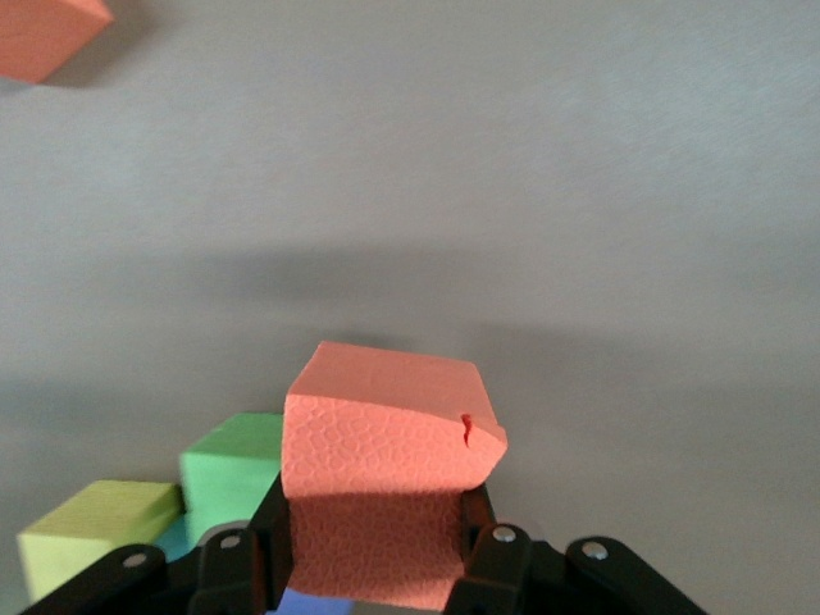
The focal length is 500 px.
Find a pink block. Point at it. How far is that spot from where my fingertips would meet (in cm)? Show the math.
Where the fingertips would meet: pixel (379, 489), depth ≈ 16.4 cm
Pink block: pixel (393, 432), depth ≈ 12.8 cm
Ahead = object depth - fingertip depth = 12.8 - 16.4 = -3.6 cm
Right of the fingertips ≈ 0.6 cm
Down from the fingertips ≈ -2.8 cm
Total distance = √(ahead² + right² + down²) = √((-3.6)² + 0.6² + (-2.8)²) = 4.6 cm
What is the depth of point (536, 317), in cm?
26.6
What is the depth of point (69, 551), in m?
0.28
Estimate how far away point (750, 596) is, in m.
0.28
